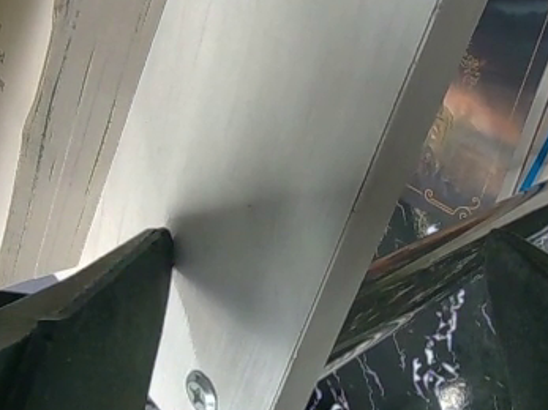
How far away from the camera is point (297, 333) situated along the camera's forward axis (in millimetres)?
132

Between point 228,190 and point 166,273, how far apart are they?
0.027m

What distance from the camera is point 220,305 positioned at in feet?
0.482

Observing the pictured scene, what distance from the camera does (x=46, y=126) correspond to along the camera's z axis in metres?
0.144

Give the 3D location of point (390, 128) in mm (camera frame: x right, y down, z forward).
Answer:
(20, -13, 104)

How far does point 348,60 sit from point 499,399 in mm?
465

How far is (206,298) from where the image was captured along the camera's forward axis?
0.150 meters

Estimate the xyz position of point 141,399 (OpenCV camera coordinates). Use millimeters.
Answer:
(-26, 39, 131)

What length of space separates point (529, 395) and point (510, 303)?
1.9 centimetres

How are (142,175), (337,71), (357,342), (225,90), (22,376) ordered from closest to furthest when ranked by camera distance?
(22,376) < (337,71) < (225,90) < (142,175) < (357,342)

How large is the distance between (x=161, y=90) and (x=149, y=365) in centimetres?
6.1

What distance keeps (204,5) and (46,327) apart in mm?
72

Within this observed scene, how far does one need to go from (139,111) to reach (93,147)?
1.5 centimetres

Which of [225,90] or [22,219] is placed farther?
[22,219]

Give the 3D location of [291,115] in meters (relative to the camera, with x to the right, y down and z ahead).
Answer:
(0.003, -0.017, 0.119)

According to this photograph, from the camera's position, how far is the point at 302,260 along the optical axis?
12.6cm

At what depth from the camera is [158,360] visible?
170mm

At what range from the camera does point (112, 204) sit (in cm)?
16.7

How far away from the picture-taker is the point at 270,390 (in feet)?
0.466

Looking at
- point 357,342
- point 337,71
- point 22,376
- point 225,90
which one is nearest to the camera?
point 22,376

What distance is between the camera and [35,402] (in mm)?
87

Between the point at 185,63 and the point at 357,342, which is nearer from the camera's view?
the point at 185,63

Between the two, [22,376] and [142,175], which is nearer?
[22,376]
